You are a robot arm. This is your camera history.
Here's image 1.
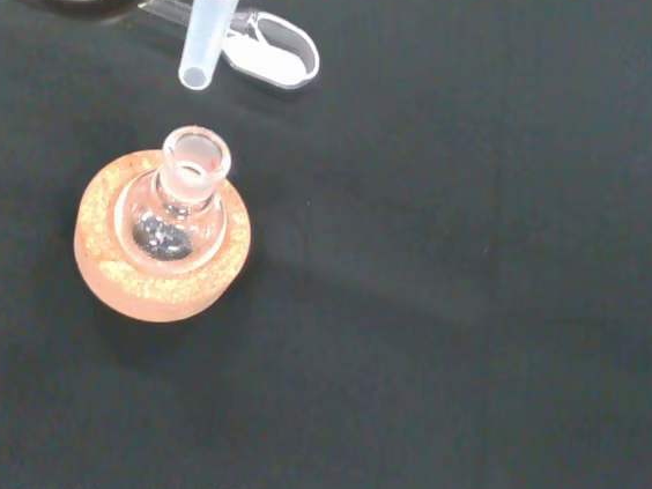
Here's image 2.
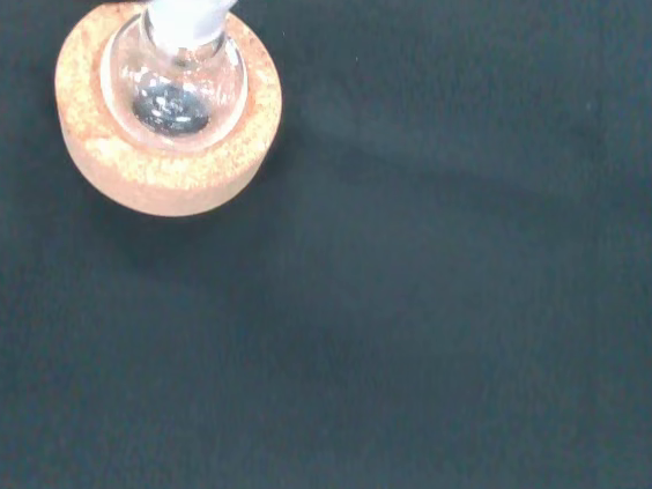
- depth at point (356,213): 11.5 inches
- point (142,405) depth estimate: 9.8 inches
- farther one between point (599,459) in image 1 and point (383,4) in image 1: point (383,4) in image 1
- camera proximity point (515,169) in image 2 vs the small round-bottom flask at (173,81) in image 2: the small round-bottom flask at (173,81) in image 2
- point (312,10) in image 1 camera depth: 17.7 inches
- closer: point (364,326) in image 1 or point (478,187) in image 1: point (364,326) in image 1
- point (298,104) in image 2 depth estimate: 11.7 inches
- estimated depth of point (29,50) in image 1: 14.3 inches
